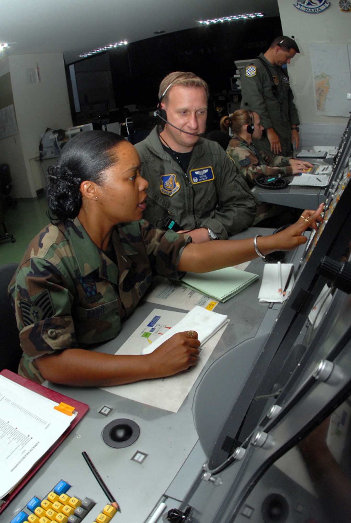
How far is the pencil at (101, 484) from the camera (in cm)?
71.1
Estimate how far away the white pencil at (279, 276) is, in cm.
125.6
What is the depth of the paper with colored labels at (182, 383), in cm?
91.5
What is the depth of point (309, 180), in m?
2.346
